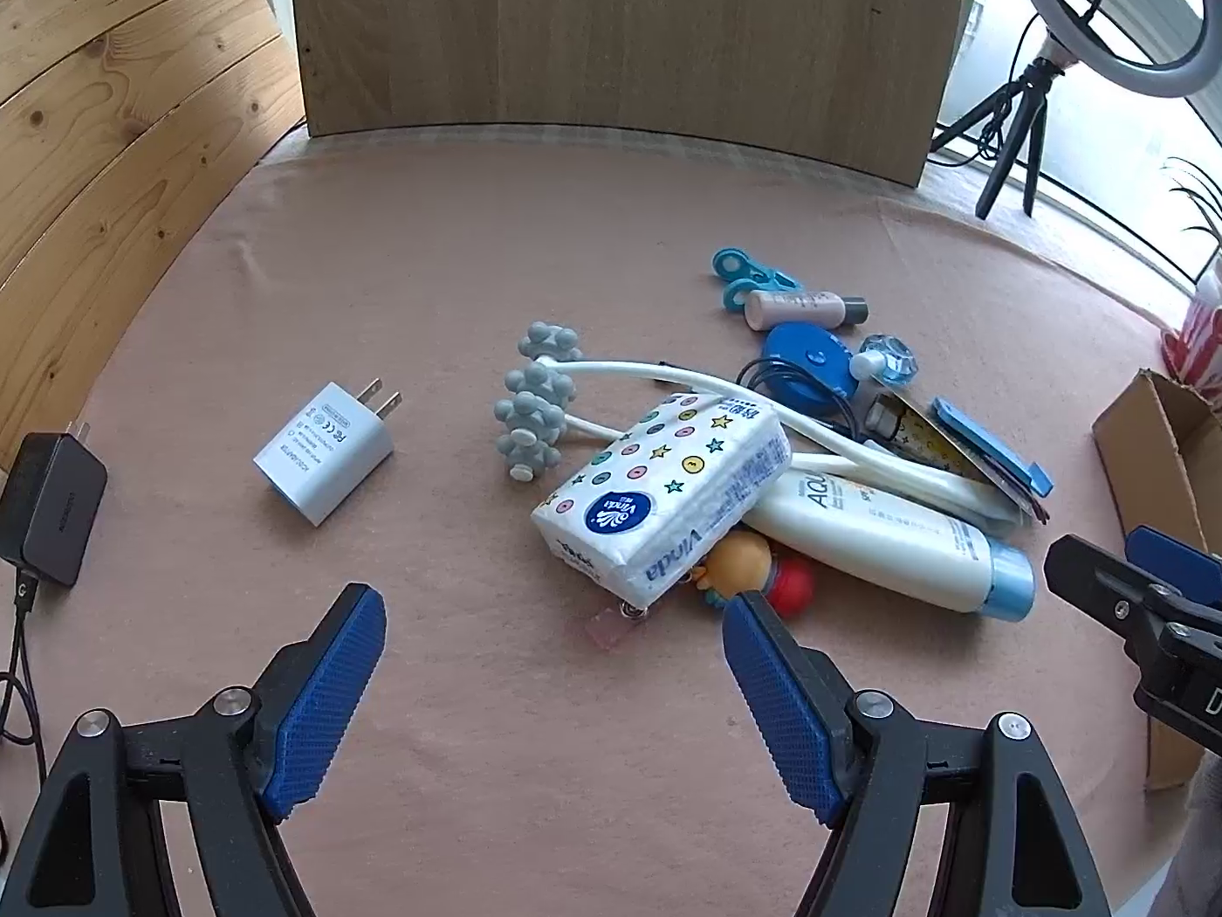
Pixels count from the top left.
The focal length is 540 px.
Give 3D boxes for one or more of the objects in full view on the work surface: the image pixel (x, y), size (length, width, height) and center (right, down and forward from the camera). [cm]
- white power adapter: [325, 451]; [5.5, 3.6, 2.3]; [-10.5, -0.2, 18.9] cm

